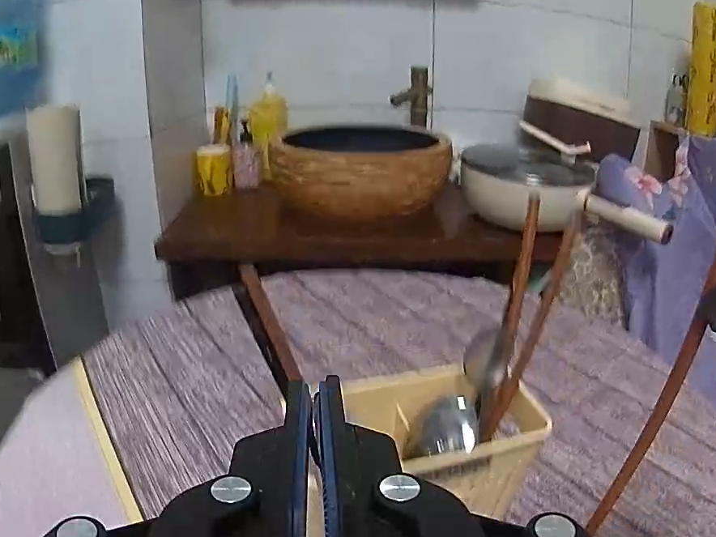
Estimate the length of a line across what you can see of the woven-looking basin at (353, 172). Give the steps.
Real size ≈ 34.0 cm
Edges: (272, 173), (448, 173)
Size in the image = 448 − 272 = 176 px
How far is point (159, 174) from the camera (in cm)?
93.2
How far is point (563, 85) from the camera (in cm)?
98.1
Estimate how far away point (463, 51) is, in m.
1.137
